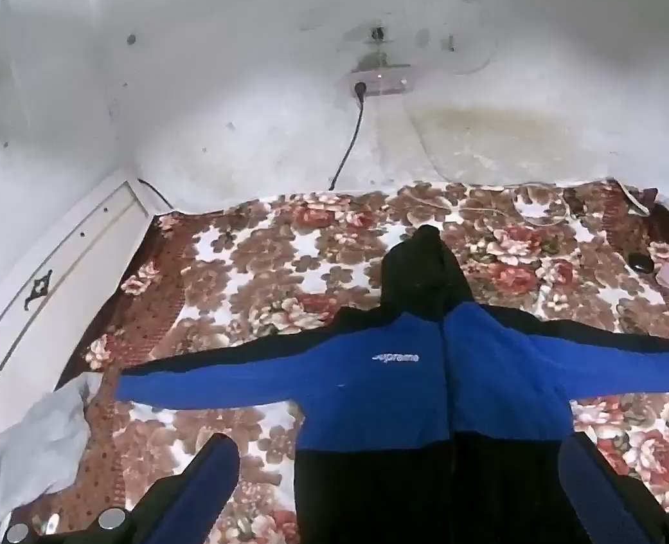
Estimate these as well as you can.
How far does point (551, 251) lie from the point of view of this shot? In inches, please. No need to be exact. Say it as you would aloud.
forty-one inches
How far is point (131, 136) from me, looking through this camera? In inches, please. No need to be exact. Say it as you would aloud.
fifty-one inches
Quick one: point (596, 431) nearer the lens than point (209, 184)? Answer yes or no.
yes
Looking at this photo, is point (281, 364) or point (189, 115) farther from where the picture was taken?
point (189, 115)
what is distance of point (628, 204) to the camera
In inches, please. No need to be exact. Say it as you would aloud.
forty-two inches
Tell me how far it is between point (281, 364) and point (131, 136). In inches, please. No need to be exact. Say it as you would aloud.
forty-three inches
